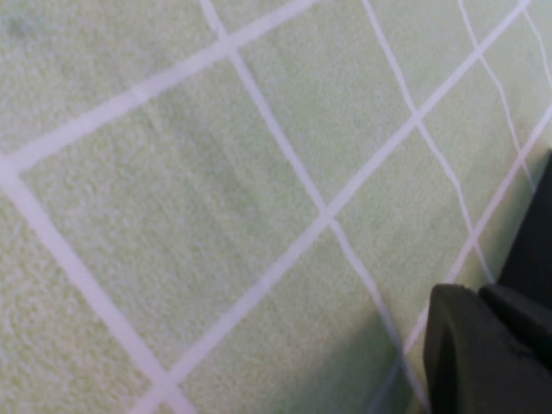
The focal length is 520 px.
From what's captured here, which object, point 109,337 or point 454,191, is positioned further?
point 454,191

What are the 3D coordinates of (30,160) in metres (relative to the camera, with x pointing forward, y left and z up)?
(0.073, 0.033, 0.007)

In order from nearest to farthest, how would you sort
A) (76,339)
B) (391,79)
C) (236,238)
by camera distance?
(76,339) < (236,238) < (391,79)

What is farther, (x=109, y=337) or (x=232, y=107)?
(x=232, y=107)

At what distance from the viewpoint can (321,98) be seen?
4.47 inches

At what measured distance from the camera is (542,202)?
0.17 meters

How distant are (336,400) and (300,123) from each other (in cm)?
5.6

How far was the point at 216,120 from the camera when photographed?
0.09 meters

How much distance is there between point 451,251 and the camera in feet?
0.46

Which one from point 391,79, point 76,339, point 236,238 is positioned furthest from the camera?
point 391,79

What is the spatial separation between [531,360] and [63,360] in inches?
2.43

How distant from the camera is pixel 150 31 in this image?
88mm

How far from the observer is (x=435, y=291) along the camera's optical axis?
0.363 ft

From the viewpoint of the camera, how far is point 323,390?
0.10 metres

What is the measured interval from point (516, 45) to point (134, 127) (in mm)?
154

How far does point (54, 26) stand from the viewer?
0.08m

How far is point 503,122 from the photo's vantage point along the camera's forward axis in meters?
0.17

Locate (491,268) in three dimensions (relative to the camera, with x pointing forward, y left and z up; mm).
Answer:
(152, -63, -16)

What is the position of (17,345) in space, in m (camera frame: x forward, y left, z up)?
(0.068, 0.033, -0.017)

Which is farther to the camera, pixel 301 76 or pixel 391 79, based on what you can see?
pixel 391 79

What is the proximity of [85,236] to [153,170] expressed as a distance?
1.6 centimetres

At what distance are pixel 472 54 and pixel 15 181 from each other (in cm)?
13.9

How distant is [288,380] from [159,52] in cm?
6.2
